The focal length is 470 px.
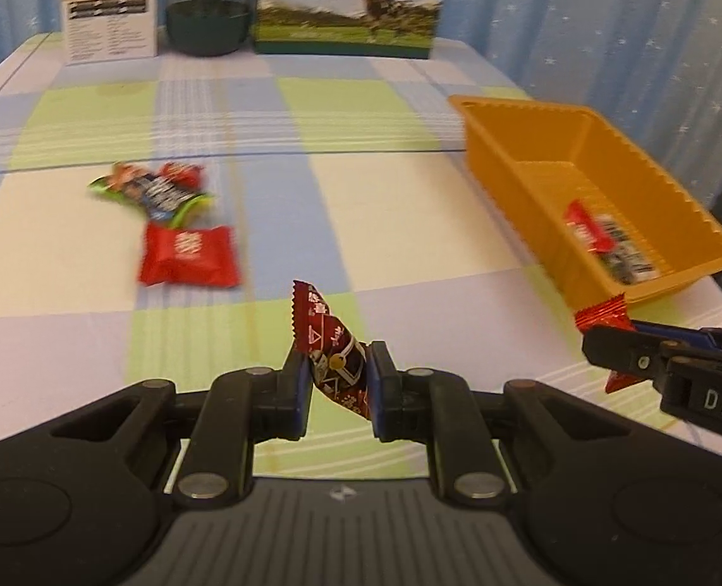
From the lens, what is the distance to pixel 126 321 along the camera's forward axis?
274 millimetres

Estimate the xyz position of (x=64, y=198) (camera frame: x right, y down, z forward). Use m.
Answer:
(-0.247, -0.072, 0.333)

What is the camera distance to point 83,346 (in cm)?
25.4

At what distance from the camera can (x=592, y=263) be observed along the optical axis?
11.35 inches

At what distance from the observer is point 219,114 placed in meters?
0.46

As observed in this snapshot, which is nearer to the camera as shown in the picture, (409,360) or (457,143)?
(409,360)

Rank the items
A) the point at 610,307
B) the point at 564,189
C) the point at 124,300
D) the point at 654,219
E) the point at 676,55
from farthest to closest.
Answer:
the point at 676,55, the point at 564,189, the point at 654,219, the point at 124,300, the point at 610,307

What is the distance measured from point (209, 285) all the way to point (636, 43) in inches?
41.52

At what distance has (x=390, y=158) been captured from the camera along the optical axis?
45.0 centimetres

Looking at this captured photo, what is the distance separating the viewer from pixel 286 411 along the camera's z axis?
9.7 cm

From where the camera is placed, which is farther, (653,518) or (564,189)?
(564,189)

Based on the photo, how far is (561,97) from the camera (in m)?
0.90

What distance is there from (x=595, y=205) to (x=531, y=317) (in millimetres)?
210

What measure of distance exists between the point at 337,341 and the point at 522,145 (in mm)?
417

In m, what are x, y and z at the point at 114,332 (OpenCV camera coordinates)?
(-0.152, 0.028, 0.266)

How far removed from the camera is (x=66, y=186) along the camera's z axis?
1.126ft

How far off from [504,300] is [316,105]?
1.011 ft
